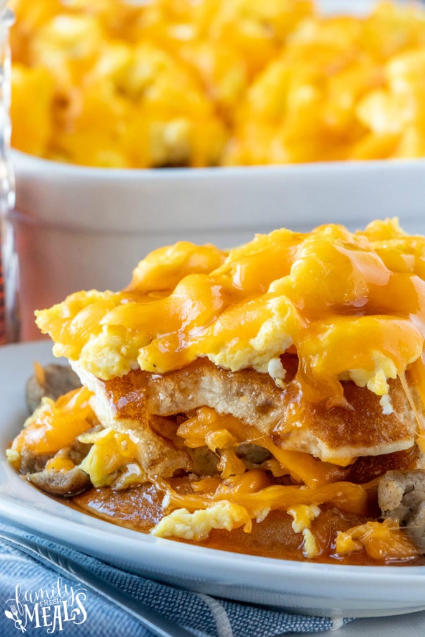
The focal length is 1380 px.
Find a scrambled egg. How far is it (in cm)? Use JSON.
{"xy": [203, 522], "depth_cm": 38.0}
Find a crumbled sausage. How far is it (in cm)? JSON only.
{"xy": [61, 481], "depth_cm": 40.8}
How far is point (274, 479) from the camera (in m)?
0.40
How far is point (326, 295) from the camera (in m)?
0.39
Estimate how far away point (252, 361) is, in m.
0.39
